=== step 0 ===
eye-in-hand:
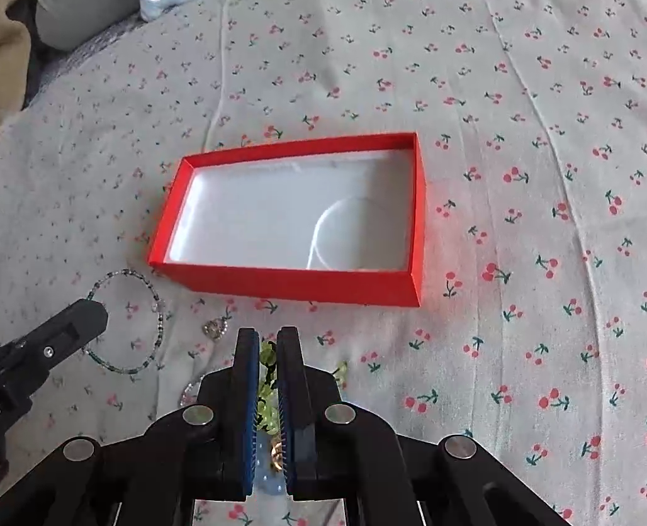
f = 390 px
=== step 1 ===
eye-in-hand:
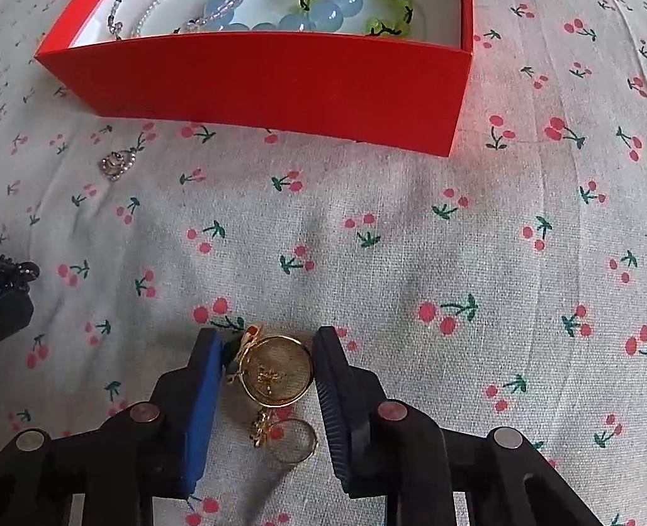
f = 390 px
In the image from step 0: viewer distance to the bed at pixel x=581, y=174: 0.23 m
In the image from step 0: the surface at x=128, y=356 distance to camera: 0.28 m
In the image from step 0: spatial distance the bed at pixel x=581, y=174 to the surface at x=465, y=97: 0.12 m
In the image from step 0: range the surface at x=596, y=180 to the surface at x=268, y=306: 0.25 m
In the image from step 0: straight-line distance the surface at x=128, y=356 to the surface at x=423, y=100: 0.32 m
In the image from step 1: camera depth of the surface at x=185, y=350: 0.13 m
